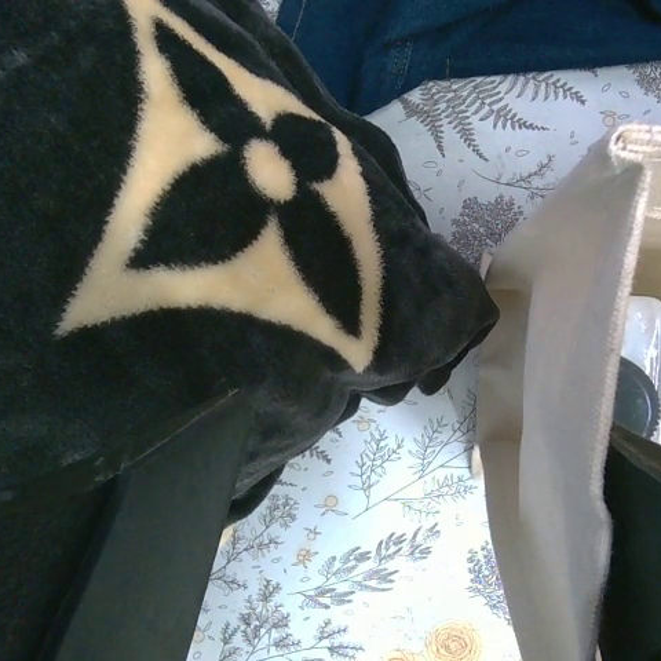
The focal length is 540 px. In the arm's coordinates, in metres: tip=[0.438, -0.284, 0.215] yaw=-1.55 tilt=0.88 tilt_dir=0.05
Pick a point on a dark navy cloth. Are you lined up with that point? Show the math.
Dark navy cloth: pixel (512, 35)
Going straight down, the gripper lands at: (402, 379)
Offset right in the picture ≈ 0.064 m
Offset up in the picture ≈ 0.206 m
Picture right, in the arm's axes = (cos(yaw), sin(yaw)) = (cos(-1.55), sin(-1.55)) = (0.021, -1.000)
Picture up, in the arm's axes = (-sin(yaw), cos(yaw)) = (1.000, 0.021)
Move = offset right × picture right + offset up × picture up = 0.064 × (0.021, -1.000) + 0.206 × (1.000, 0.021) = (0.207, -0.060) m
New position = tip + move = (0.438, -0.284) + (0.207, -0.060) = (0.645, -0.344) m
Distance to move = √(0.207² + (-0.060)²) = 0.216 m
Lined up (within 0.02 m)? 0.216 ≥ 0.02, so no
